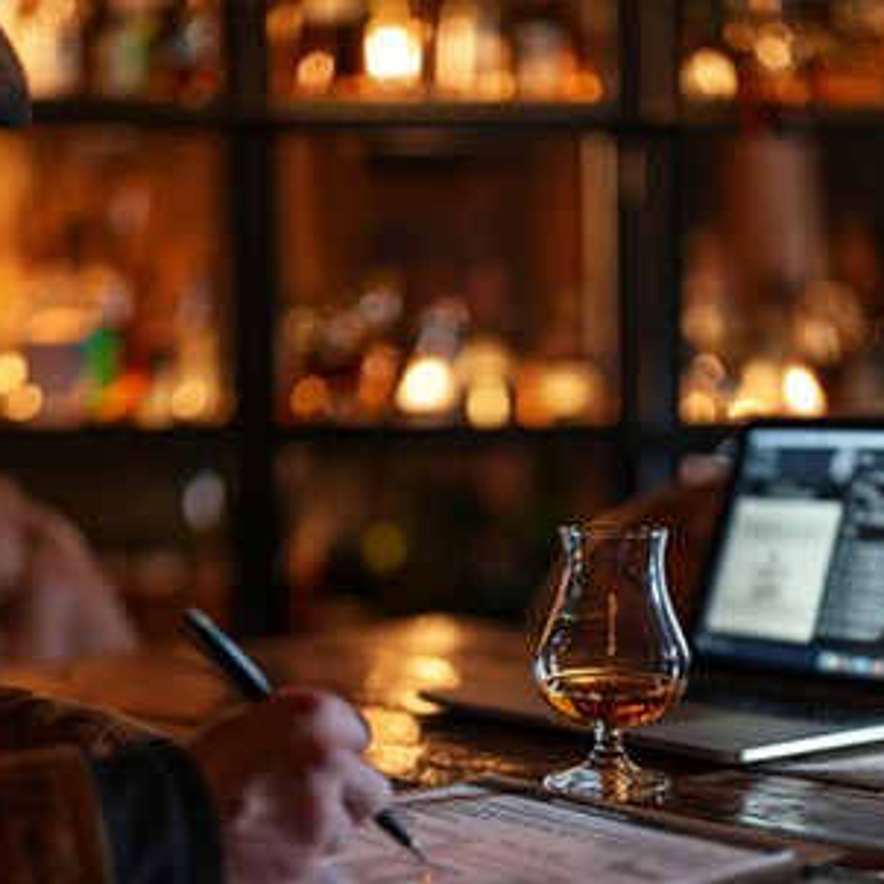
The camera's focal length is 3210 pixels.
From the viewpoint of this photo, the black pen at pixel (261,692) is 1.34 m away.
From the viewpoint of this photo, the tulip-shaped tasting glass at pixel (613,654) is 1.44 m away.
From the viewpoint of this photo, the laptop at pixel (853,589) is 1.71 m away.
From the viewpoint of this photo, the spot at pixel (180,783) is 1.17 m away.
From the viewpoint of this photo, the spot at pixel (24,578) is 2.14 m away.
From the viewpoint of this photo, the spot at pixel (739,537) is 1.80 m away.
